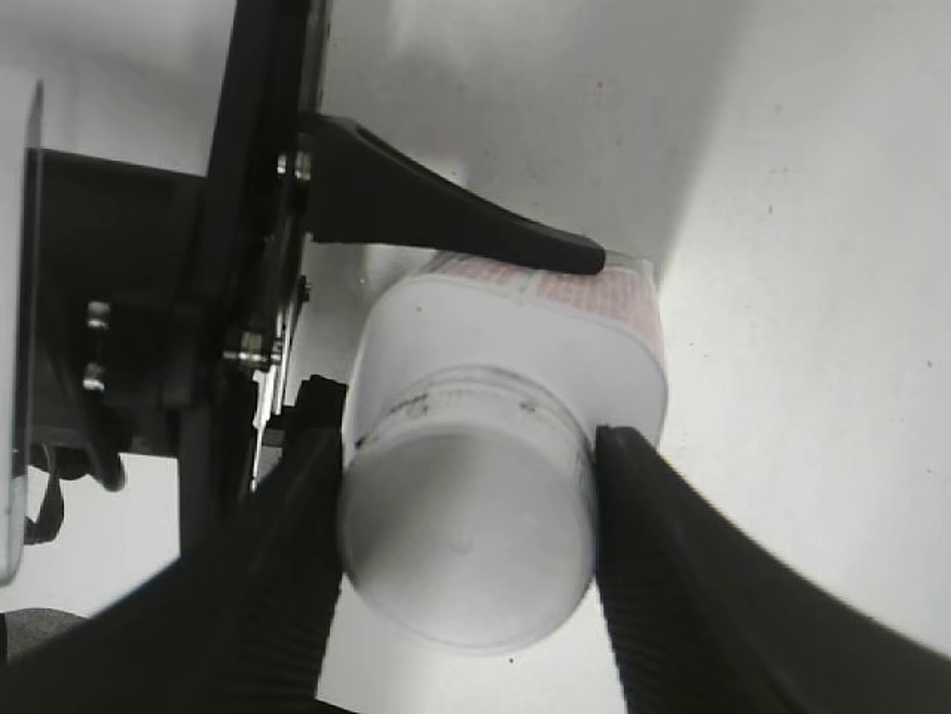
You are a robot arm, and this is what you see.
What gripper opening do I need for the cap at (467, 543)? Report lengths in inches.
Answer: 1.5
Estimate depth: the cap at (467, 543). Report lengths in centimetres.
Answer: 10.6
